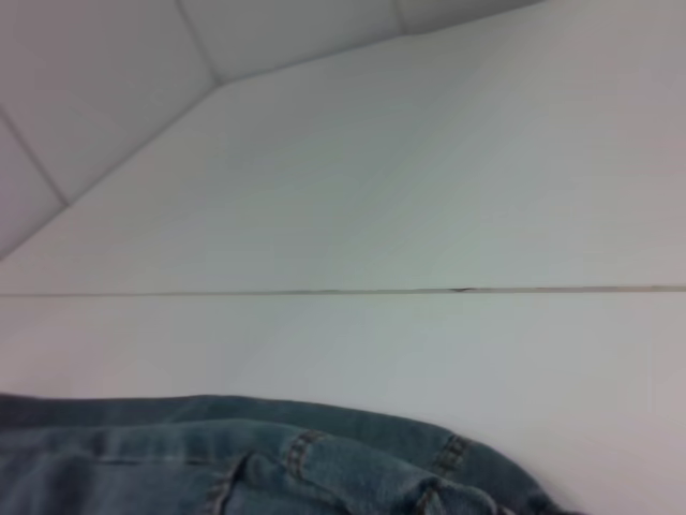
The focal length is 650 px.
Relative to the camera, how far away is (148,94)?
104.2cm

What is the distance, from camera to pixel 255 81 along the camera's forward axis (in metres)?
1.113

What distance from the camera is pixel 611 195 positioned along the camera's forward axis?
435 mm

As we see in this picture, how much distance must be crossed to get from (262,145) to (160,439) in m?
0.511

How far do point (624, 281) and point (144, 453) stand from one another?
0.961ft

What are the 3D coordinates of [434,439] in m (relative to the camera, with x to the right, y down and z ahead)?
(0.041, 0.086, 0.312)

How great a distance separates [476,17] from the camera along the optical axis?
2.906 ft

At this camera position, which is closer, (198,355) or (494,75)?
(198,355)

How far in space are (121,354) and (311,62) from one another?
2.159 ft

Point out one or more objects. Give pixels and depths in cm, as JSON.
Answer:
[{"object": "shorts", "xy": [215, 462], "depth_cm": 35.4}]

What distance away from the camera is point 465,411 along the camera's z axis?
331 millimetres

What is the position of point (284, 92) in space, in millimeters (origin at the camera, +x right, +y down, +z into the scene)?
(-99, -252, 987)

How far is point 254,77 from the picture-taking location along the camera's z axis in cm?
111.8

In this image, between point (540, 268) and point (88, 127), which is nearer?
point (540, 268)

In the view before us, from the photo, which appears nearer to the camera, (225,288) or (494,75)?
(225,288)

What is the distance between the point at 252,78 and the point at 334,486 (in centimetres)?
93.1

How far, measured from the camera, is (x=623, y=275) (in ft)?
1.205

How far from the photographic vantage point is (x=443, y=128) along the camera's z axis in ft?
2.101
